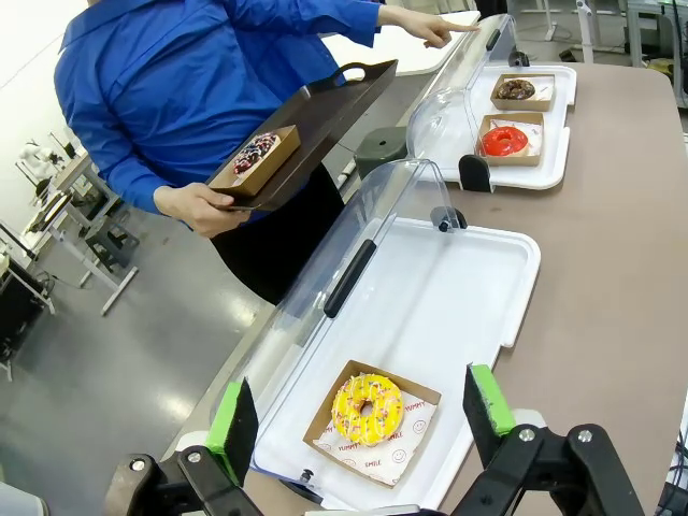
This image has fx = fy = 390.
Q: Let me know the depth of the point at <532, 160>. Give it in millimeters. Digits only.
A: 619
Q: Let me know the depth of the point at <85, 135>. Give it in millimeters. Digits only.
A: 599
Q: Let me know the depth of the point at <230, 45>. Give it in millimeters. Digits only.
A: 658
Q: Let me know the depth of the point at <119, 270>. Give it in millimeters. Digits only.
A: 3085
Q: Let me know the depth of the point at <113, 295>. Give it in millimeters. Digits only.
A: 2773
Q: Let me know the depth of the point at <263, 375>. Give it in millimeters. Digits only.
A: 370
